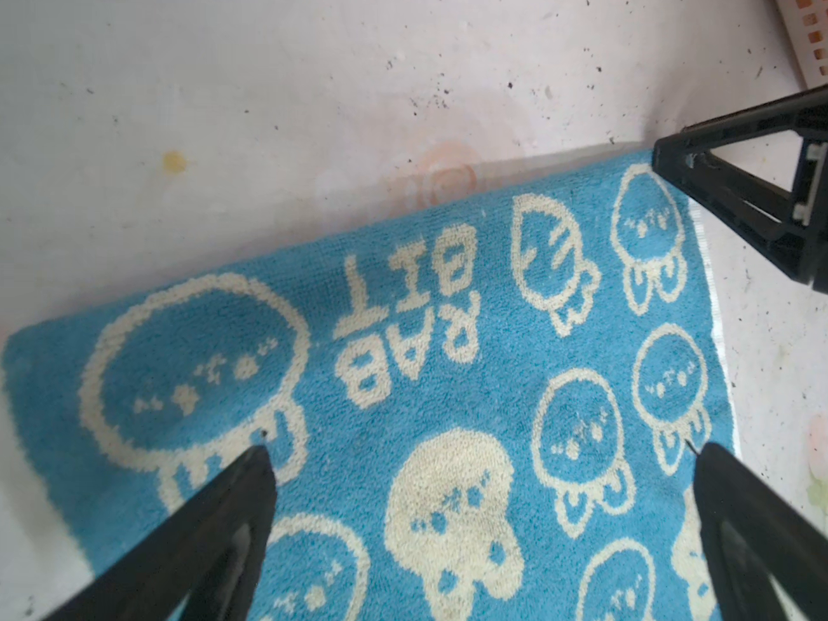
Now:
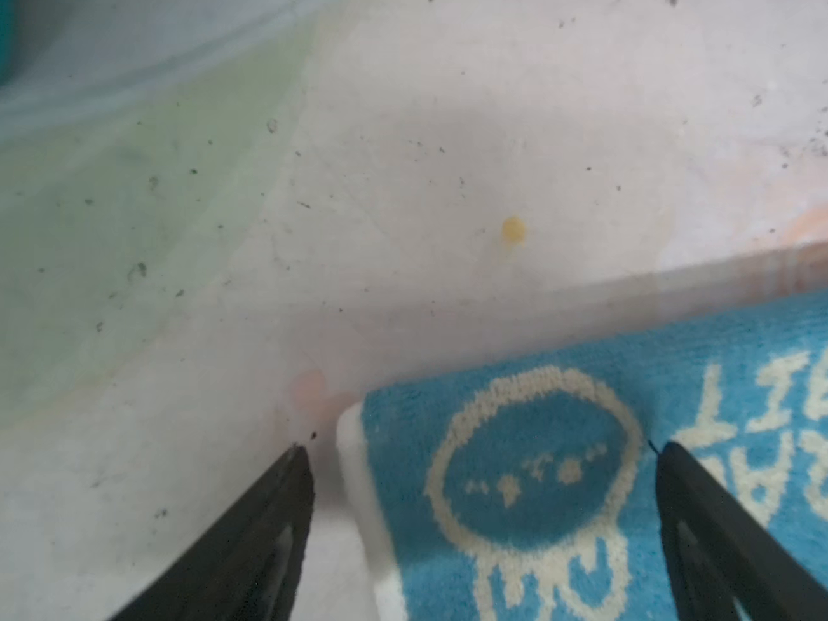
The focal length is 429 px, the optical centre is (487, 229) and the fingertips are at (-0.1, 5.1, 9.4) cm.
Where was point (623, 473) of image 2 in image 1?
[296, 360]
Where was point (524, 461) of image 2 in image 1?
[196, 367]
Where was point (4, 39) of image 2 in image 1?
out of view
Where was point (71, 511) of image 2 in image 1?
out of view
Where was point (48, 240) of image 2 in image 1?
out of view
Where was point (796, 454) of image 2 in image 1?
[436, 322]
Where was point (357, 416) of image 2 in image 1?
out of view
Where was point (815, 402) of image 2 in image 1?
[446, 283]
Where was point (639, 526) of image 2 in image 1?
[313, 395]
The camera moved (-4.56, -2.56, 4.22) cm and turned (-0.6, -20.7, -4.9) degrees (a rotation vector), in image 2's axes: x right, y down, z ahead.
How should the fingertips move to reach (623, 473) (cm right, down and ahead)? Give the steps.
Match in image 1: (296, 360)
Lens distortion: small
Corrected for the turn = (296, 360) rotated by (0.6, 20.7, 4.9) degrees = (453, 335)
Disparity in x = 453 − 623 = -170 px
Pixels from centre = 453 − 487 = -34 px
Depth = (focal length × move right − pixels from centre × move ahead) ÷ disparity = (429 × (-4.56) − (-34) × 4.22) ÷ (-170) = (-1956.24 − (-143.48)) ÷ (-170) = -1812.76 ÷ (-170) = 10.7 cm
Right of the camera ≈ 3.4 cm
Down from the camera ≈ 5.7 cm
From the fingertips = (right, down, depth) − fingertips = (3.4, 5.7, 10.7) − (-0.1, 5.1, 9.4) = (3.5, 0.6, 1.3) cm
Between the fingers? maybe
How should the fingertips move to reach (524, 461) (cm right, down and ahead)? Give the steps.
Match in image 1: (196, 367)
Lens distortion: small
Corrected for the turn = (196, 367) rotated by (0.6, 20.7, 4.9) degrees = (376, 326)
Disparity in x = 376 − 524 = -148 px
Pixels from centre = 376 − 487 = -111 px
Depth = (focal length × move right − pixels from centre × move ahead) ÷ disparity = (429 × (-4.56) − (-111) × 4.22) ÷ (-148) = (-1956.24 − (-468.42)) ÷ (-148) = -1487.82 ÷ (-148) = 10.1 cm
Right of the camera ≈ 0.9 cm
Down from the camera ≈ 5.1 cm
From the fingertips = (right, down, depth) − fingertips = (0.9, 5.1, 10.1) − (-0.1, 5.1, 9.4) = (1.0, 0.0, 0.7) cm
Between the fingers? maybe
